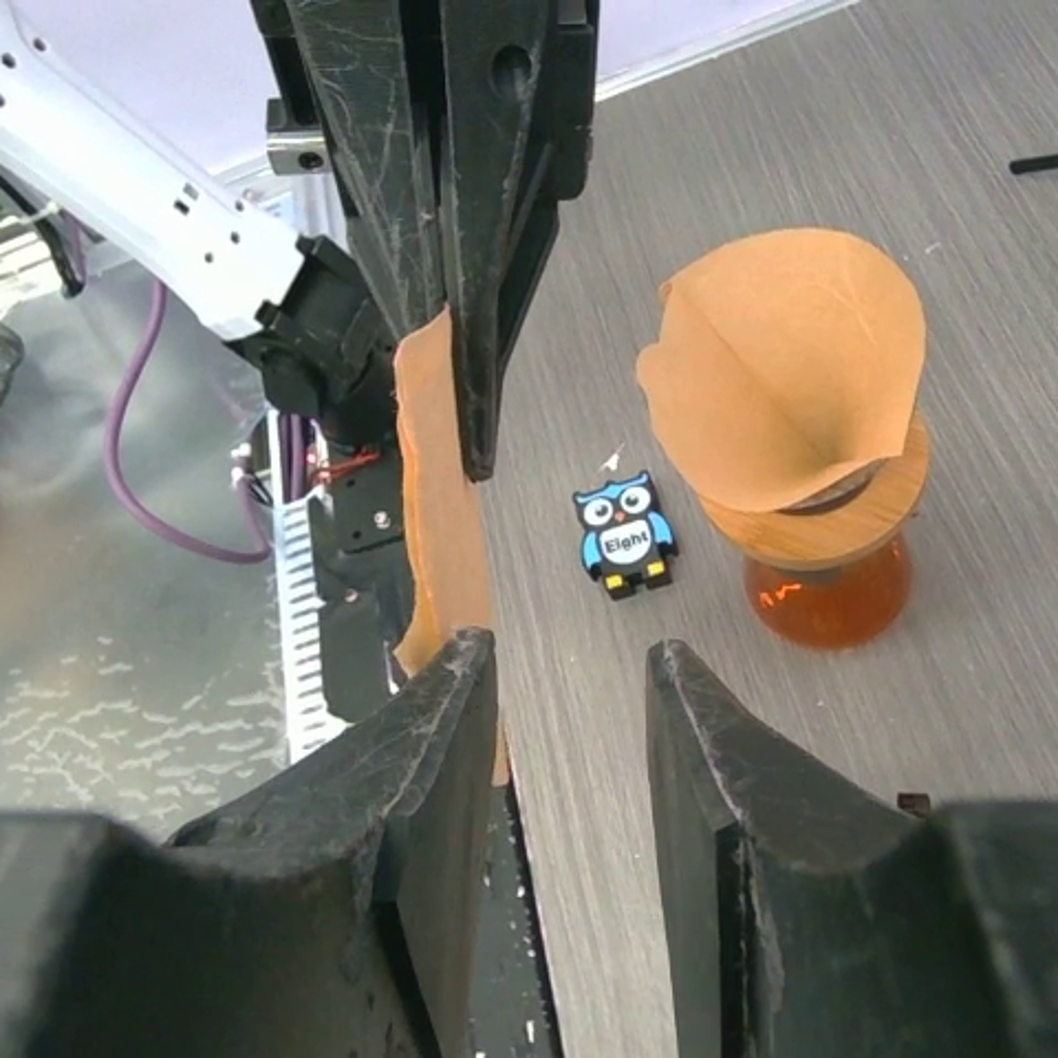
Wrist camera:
Input: How much is the width of the owl toy at 629,545?
(A) 5.2 centimetres
(B) 2.5 centimetres
Output: A
Input: The brown paper coffee filter at 783,362 or the owl toy at 629,545, which one's closer?
(A) the brown paper coffee filter
(B) the owl toy
Output: A
Input: Kindly provide the distance between the owl toy at 629,545 and the brown paper coffee filter at 783,362.
(A) 84.5 centimetres
(B) 18.4 centimetres
(C) 30.5 centimetres
(D) 50.8 centimetres
Output: B
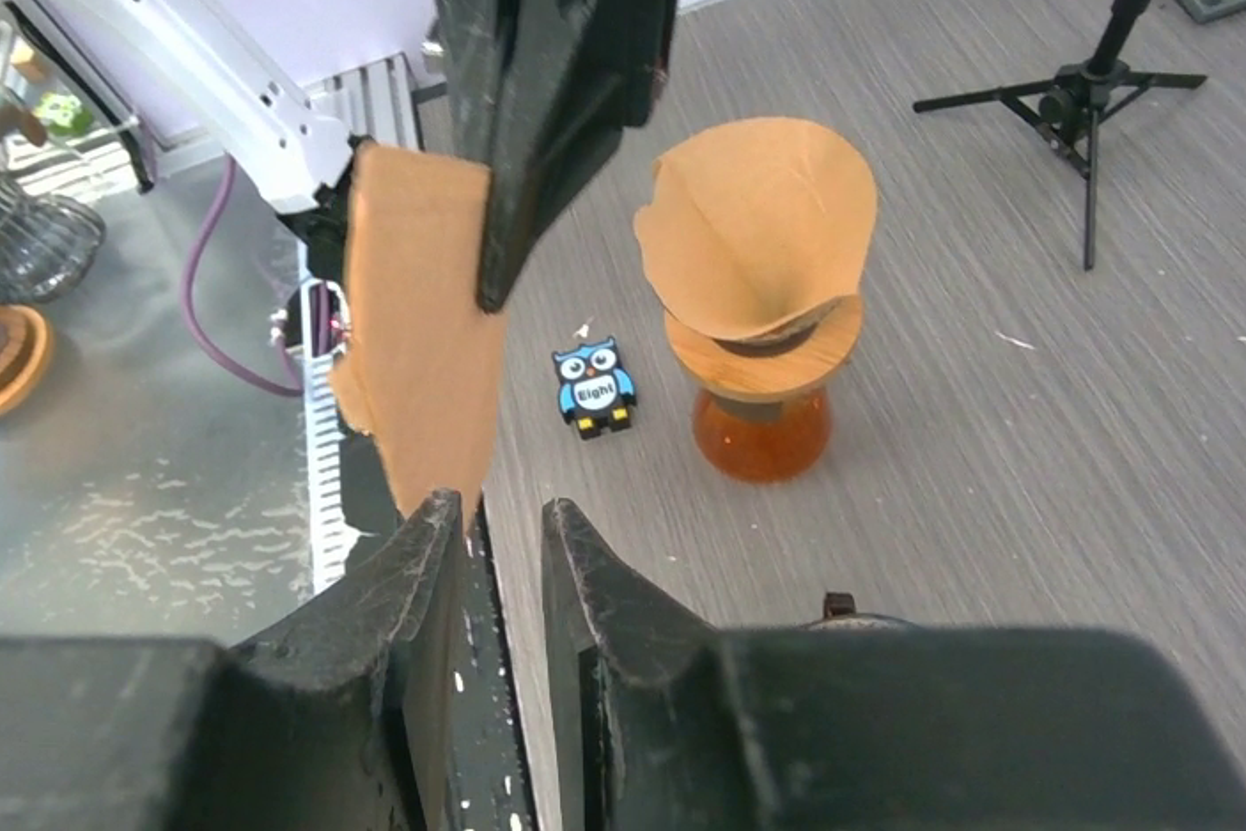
Input: The brown paper coffee filter at 757,218 or the owl toy at 594,381, which one's closer?
(A) the owl toy
(B) the brown paper coffee filter
Output: B
Input: Kindly provide the distance between the tripod at 1074,107 and the owl toy at 594,381.
(A) 96.0 centimetres
(B) 37.0 centimetres
(C) 154.6 centimetres
(D) 59.6 centimetres
Output: B
